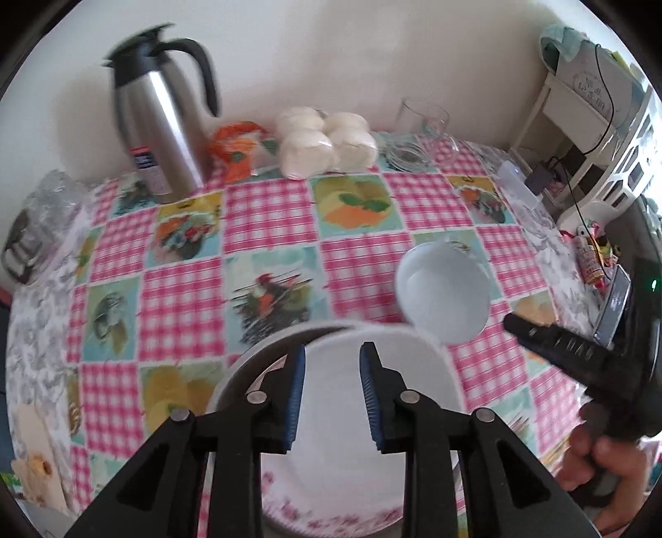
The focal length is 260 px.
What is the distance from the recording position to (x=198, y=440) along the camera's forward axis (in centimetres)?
6.0

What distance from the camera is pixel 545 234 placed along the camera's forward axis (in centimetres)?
36.9

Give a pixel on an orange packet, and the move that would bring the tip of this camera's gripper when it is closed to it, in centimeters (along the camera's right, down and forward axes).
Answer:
(236,149), offset (-14.1, -23.8, 19.5)

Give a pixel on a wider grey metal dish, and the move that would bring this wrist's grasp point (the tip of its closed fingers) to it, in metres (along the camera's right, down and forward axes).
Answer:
(236, 372), offset (-0.076, 0.037, 0.057)

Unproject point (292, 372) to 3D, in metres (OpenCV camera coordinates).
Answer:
(-0.015, 0.035, 0.097)

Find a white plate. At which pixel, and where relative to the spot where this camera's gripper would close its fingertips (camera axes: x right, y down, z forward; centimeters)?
(331, 447), offset (0.1, 10.5, 5.6)

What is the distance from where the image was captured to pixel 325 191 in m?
0.348

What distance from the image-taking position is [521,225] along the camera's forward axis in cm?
36.7

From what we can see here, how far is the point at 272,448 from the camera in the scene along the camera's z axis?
0.216 feet

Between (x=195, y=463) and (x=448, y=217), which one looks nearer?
(x=195, y=463)

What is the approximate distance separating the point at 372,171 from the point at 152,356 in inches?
16.24

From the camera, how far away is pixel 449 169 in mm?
406

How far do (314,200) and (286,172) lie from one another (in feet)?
0.197

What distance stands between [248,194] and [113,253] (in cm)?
23.9

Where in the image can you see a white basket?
[621, 165]

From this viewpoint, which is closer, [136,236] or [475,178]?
[136,236]

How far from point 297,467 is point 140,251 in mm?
339

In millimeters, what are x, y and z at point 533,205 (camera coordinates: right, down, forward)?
(429, -167, 388)

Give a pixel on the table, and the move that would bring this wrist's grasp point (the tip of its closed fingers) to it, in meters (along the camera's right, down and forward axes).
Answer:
(269, 215), offset (-0.081, -0.127, 0.195)

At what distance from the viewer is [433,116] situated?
32.4cm

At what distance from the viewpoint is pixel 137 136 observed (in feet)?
0.709

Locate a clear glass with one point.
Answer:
(422,120)
